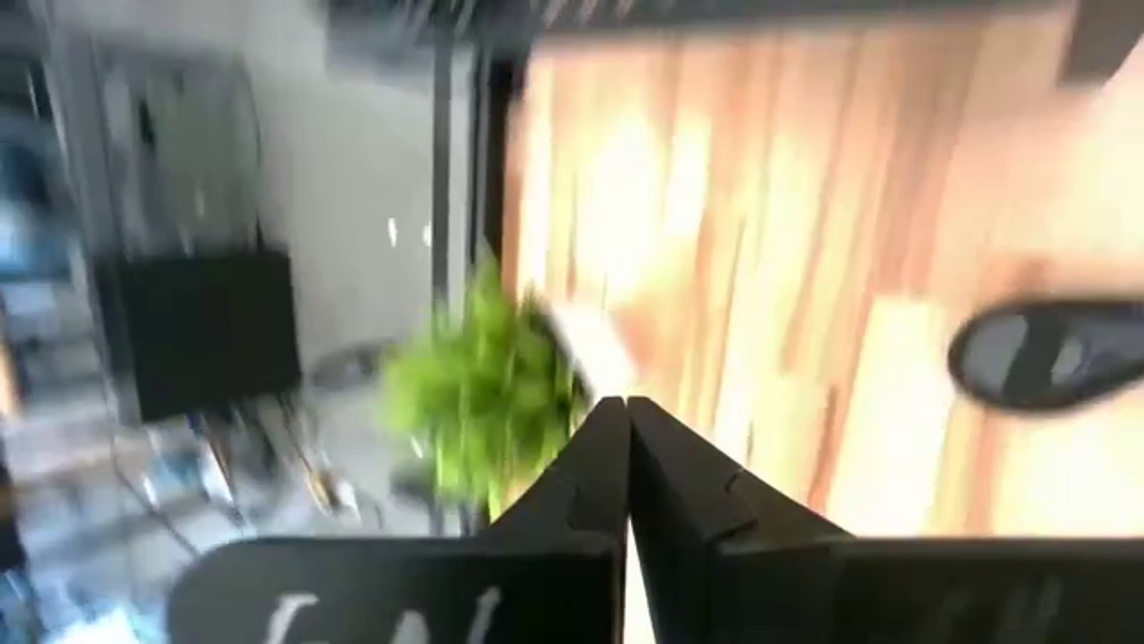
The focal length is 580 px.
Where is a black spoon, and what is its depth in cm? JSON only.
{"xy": [1048, 355], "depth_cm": 23.9}
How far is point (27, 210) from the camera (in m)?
1.956
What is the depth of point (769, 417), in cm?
32.6
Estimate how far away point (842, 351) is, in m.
0.297
